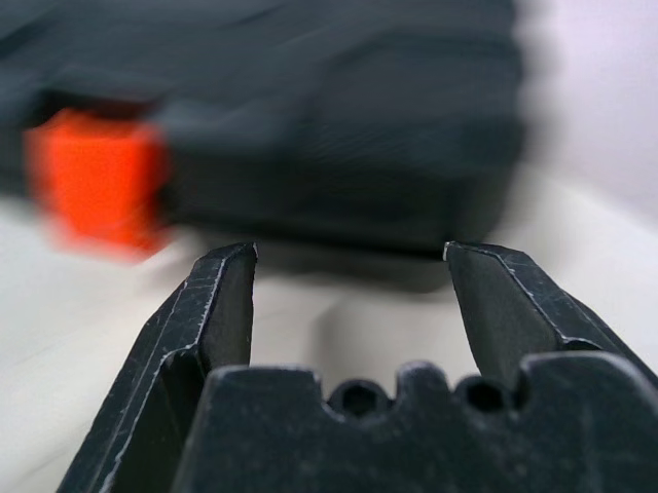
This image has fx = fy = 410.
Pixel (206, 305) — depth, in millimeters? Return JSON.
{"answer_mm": 68}
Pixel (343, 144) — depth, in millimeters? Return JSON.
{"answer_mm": 103}
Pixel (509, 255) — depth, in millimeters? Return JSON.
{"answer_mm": 80}
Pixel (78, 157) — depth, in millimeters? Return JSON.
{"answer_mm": 104}
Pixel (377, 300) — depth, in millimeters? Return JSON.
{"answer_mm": 130}
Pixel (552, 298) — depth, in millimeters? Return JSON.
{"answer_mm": 68}
